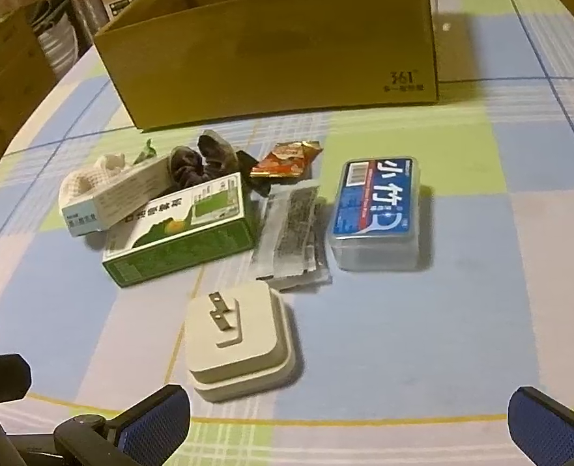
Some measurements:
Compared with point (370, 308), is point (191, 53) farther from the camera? Yes.
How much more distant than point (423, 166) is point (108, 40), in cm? 7.8 cm.
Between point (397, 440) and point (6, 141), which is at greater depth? Point (6, 141).
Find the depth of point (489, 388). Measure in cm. 23.7 cm.
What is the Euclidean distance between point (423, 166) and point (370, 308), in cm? 14.2 cm.
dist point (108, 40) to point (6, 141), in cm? 103.4 cm.
